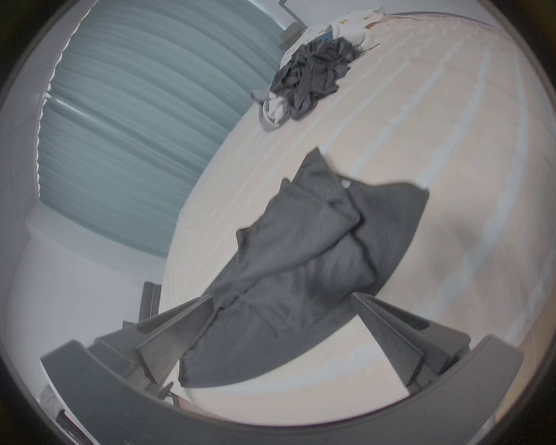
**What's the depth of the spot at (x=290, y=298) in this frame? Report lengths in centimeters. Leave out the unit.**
14.9

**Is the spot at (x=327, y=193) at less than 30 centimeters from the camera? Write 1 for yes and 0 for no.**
1

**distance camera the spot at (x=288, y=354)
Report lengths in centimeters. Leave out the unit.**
12.8

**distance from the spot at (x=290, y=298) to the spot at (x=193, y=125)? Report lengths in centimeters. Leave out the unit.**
165.5

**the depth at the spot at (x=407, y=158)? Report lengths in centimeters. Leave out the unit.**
12.1

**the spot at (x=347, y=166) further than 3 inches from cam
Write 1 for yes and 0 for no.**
1

